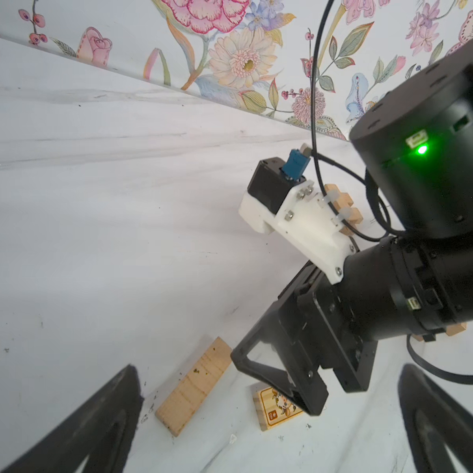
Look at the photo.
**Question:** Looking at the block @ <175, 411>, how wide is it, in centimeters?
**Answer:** I'd say 2.4 cm.

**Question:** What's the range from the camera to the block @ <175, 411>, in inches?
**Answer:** Approximately 8.4 in.

